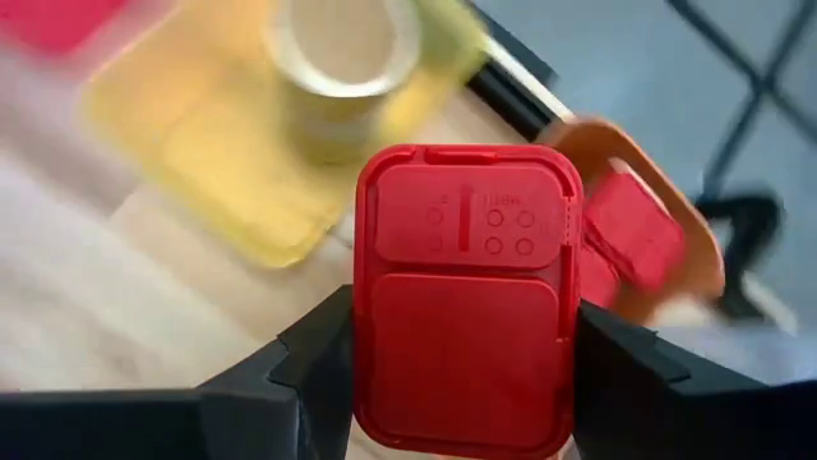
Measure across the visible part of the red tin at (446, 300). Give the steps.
Real size ≈ 4.6 cm
Edge pixels: (352, 298), (578, 304)
Size in pixels = √((578 - 352)² + (304 - 298)²) = 226 px
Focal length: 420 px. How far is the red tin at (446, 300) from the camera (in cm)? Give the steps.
Depth = focal length × real size / size in pixels = 420 × 4.6 / 226 = 8.5 cm
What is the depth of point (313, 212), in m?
0.28
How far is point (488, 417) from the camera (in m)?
0.08
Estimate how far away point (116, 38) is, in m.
0.26
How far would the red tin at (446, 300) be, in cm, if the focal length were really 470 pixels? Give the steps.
Depth = focal length × real size / size in pixels = 470 × 4.6 / 226 = 9.6 cm
